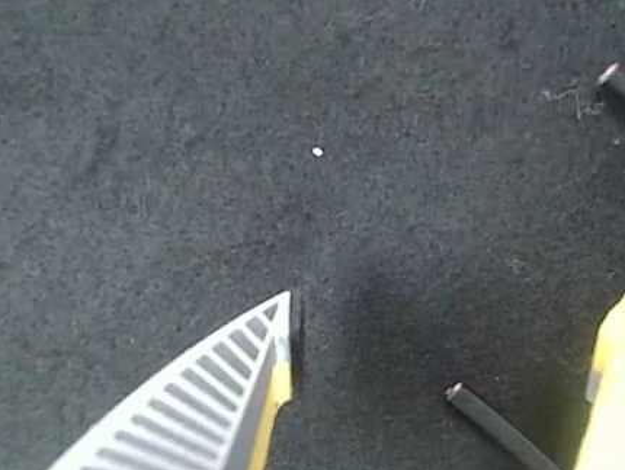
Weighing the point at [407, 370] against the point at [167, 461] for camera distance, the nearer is the point at [167, 461].
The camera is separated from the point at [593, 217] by 5.6 in.
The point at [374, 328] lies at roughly 5.8 in from the camera.
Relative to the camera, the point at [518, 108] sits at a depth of 5.5 in.
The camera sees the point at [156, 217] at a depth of 5.7 in.
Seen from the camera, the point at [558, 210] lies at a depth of 5.6 in.
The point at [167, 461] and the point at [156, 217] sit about 2.8 in from each other.
